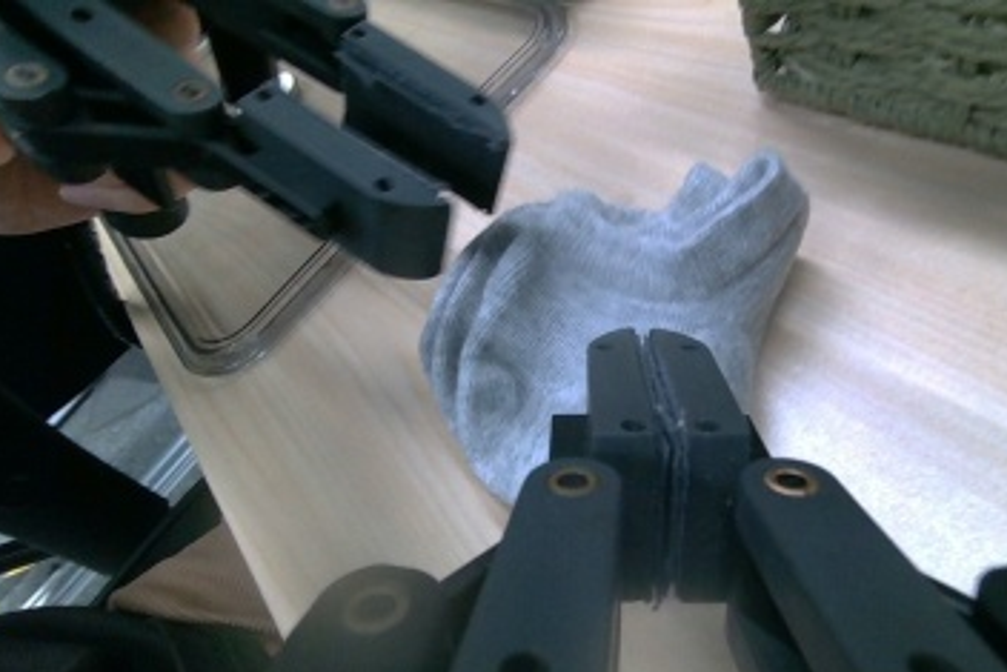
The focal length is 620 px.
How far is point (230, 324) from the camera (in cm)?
23.3
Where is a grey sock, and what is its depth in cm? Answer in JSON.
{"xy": [613, 307], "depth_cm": 13.1}
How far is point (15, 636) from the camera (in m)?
0.27
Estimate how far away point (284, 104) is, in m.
0.11
